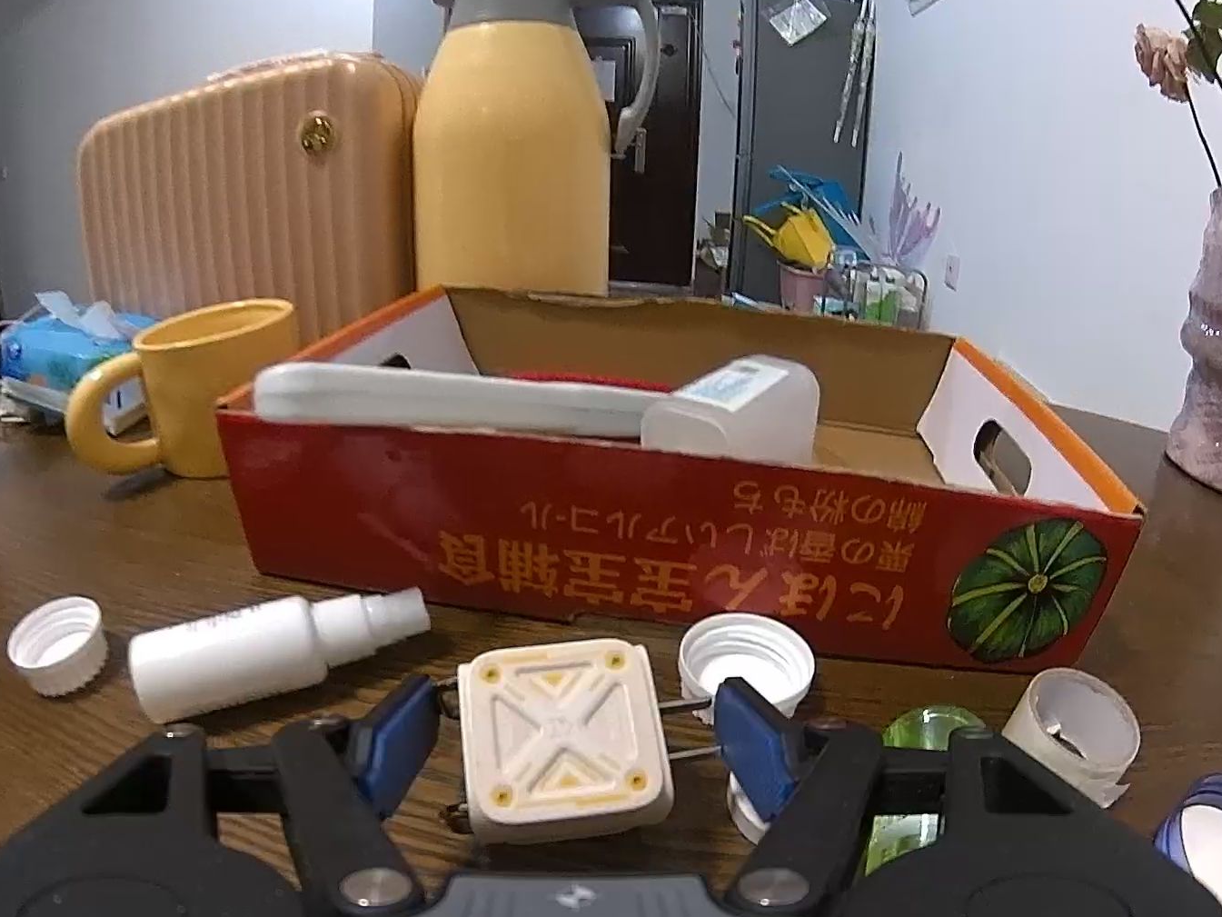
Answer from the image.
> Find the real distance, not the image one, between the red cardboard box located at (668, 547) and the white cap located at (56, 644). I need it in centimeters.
22.4 centimeters
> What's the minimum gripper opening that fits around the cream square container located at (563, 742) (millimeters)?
39 millimeters
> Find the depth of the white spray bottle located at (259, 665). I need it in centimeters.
18.3 centimeters
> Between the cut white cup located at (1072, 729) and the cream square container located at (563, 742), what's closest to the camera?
The cream square container
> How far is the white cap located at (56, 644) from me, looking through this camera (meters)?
0.194 meters
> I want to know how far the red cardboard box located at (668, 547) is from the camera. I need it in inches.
8.1 inches
